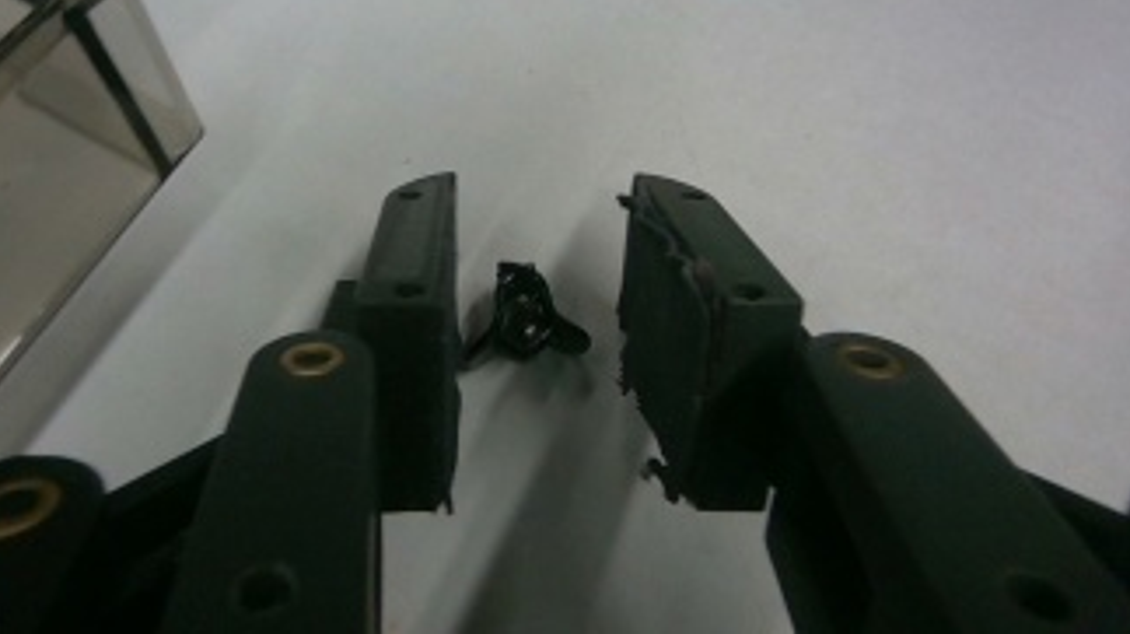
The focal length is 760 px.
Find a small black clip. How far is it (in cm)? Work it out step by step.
Position in the image: (530, 327)
Opposite edges: (516, 262), (527, 360)
Apparent size = √((527 − 516)² + (360 − 262)²) = 99 px
True size ≈ 1.4 cm
Depth = focal length × true size ÷ apparent size = 760 × 1.4 ÷ 99 = 10.7 cm
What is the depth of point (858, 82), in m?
0.130
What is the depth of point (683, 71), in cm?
13.1
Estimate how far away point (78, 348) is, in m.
0.110
